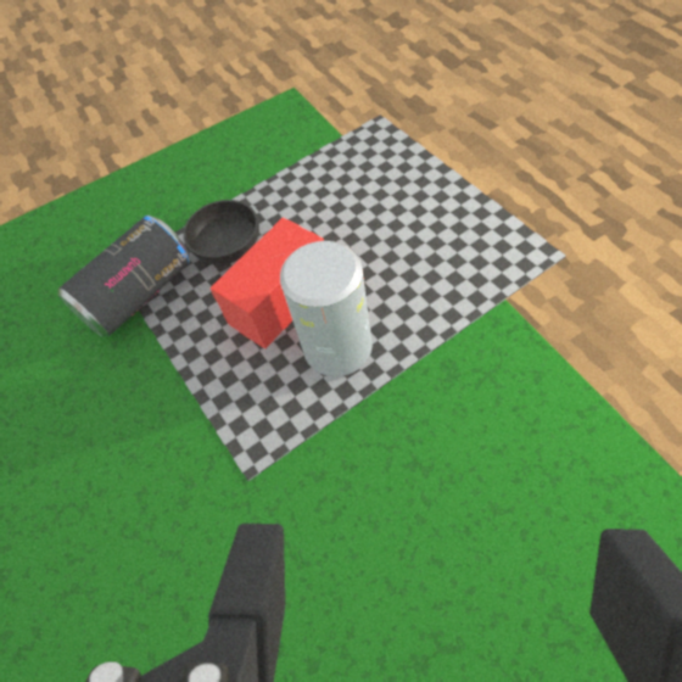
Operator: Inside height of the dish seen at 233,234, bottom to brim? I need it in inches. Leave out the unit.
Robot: 0.7
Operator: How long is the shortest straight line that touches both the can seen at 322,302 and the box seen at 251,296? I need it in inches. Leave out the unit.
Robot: 1.0
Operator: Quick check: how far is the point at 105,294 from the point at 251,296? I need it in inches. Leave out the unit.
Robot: 5.9
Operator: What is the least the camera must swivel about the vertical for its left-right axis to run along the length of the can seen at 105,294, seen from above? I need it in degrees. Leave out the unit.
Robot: 51
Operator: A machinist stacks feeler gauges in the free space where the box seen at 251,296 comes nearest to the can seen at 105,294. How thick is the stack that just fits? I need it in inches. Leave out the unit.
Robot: 3.1
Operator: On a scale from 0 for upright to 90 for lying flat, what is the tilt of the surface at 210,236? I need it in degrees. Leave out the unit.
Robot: 90
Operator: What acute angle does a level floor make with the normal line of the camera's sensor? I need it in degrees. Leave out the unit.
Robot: 58
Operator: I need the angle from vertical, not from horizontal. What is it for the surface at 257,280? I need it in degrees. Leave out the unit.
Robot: 90
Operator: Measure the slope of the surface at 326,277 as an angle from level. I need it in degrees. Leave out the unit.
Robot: 0
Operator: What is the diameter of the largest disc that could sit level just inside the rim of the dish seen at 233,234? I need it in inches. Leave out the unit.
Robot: 3.1
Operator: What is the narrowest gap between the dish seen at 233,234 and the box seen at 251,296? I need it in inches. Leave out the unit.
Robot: 1.6
